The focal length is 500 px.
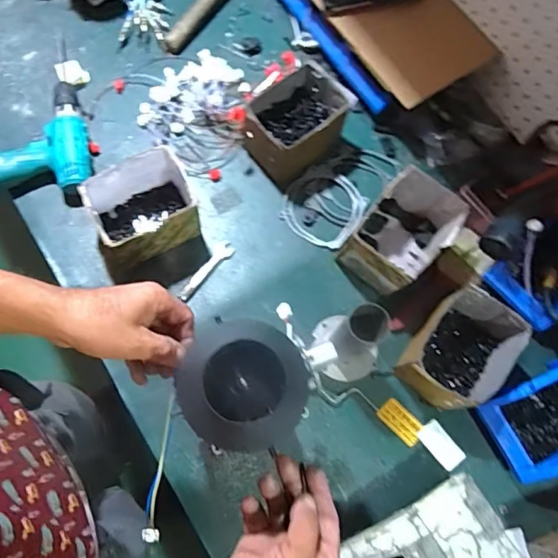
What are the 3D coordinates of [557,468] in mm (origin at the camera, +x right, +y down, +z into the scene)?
(349, 242, 641)

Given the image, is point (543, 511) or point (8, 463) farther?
point (543, 511)

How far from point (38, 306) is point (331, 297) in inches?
17.89

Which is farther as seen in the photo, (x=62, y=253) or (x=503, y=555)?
(x=62, y=253)

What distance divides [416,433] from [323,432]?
130mm

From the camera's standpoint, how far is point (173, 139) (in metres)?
0.830

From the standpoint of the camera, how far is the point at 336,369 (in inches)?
27.70

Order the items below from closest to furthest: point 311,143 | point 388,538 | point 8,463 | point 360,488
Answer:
point 8,463
point 388,538
point 360,488
point 311,143

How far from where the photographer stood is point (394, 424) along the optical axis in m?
0.705

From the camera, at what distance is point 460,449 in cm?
70.9

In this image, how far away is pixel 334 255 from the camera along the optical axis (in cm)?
77.9

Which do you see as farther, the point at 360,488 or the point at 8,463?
the point at 360,488

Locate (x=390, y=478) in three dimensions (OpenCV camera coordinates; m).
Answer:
(0.154, 0.279, 0.686)

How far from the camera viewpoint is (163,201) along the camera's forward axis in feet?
2.567

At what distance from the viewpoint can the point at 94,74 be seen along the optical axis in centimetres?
86.6

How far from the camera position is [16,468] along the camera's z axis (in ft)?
1.122

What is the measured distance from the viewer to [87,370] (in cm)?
133.9

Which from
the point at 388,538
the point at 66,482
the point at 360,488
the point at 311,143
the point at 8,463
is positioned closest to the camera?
the point at 8,463

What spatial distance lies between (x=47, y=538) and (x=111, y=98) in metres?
0.734

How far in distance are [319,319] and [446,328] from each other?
193mm

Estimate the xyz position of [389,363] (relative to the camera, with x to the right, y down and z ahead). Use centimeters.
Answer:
(16.0, 12.7, 73.9)

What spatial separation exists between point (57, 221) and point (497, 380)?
695mm

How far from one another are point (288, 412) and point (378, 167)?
1.820 feet
